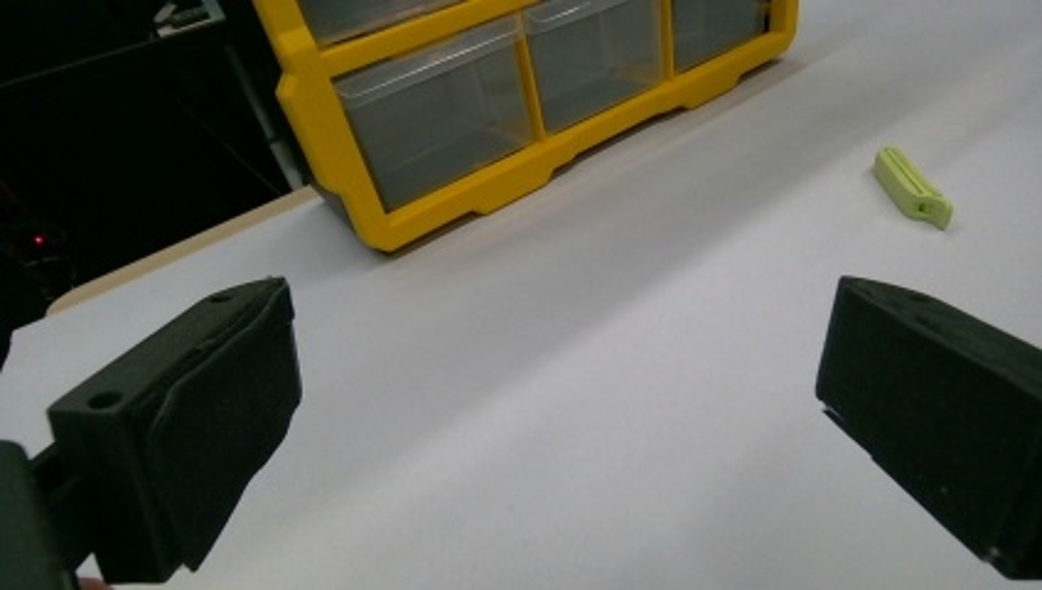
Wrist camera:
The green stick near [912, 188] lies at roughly 250 mm from the camera.
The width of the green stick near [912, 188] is 18 mm.
